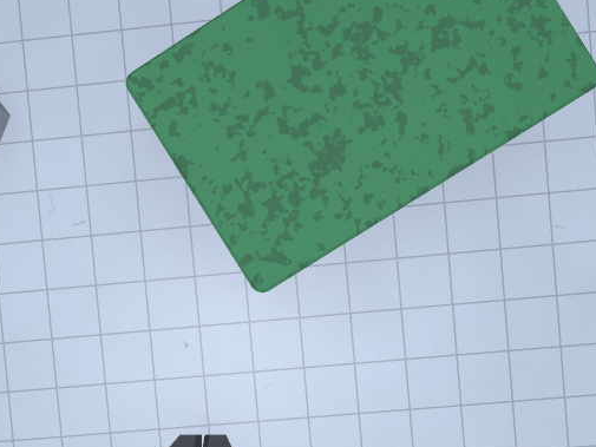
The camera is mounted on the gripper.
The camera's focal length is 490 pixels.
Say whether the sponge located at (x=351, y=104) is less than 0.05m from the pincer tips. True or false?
False
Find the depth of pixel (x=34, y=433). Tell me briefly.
Looks like 0.168m.
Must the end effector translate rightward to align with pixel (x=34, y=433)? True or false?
False
